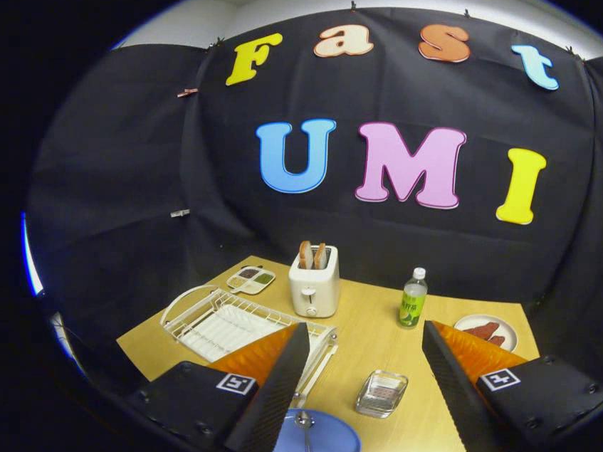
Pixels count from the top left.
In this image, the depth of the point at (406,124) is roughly 0.605 metres.
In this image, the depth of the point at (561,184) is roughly 0.395 metres.
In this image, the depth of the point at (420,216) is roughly 0.682 metres.
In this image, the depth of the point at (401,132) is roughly 0.620 metres.
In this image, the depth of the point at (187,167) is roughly 1.019 metres.
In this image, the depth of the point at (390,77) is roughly 0.566 metres.
